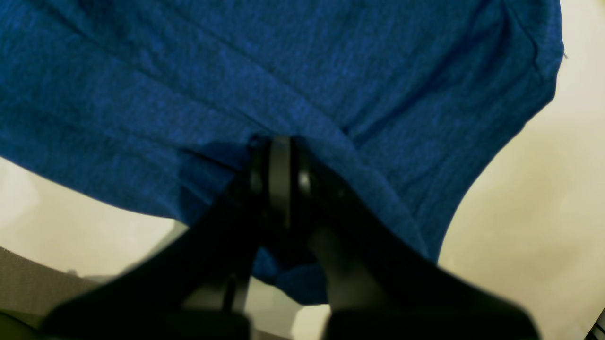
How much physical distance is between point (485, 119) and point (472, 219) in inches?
2.16

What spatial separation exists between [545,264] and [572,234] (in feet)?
0.08

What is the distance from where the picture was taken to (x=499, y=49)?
12.0 cm

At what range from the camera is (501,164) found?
0.13 meters

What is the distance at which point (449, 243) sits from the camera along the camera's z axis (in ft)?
0.48

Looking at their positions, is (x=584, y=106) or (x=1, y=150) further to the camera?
(x=584, y=106)

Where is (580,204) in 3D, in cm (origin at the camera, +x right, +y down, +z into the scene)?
(16.5, 2.0, 15.0)

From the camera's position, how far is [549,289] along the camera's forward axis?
0.574 feet

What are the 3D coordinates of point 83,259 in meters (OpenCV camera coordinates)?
(-0.099, 0.040, 0.116)

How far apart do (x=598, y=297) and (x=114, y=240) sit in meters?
0.32

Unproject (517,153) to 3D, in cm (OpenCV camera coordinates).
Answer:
(11.1, -0.9, 13.2)

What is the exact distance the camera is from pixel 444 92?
121 millimetres

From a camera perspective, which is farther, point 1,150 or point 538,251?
point 538,251

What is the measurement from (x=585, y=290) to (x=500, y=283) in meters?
0.08

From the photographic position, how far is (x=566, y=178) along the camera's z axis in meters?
0.14

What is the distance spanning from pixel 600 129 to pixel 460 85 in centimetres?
8.4

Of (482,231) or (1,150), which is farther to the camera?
(482,231)

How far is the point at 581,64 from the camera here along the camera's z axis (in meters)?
0.12

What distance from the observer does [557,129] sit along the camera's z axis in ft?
0.43

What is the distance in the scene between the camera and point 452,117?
0.397 feet
